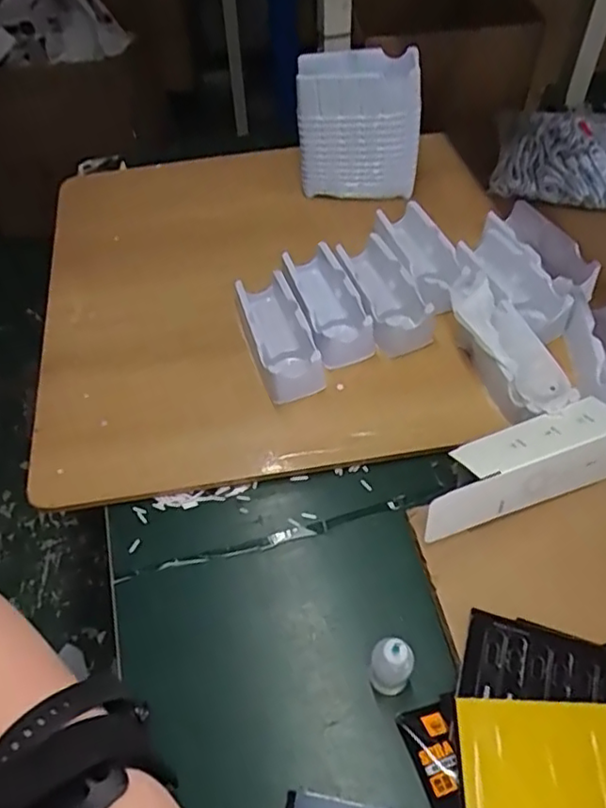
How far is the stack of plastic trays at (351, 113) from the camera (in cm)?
95.2
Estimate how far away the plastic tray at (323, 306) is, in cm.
80.9
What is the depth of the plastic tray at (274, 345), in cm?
78.2
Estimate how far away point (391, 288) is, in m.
0.789
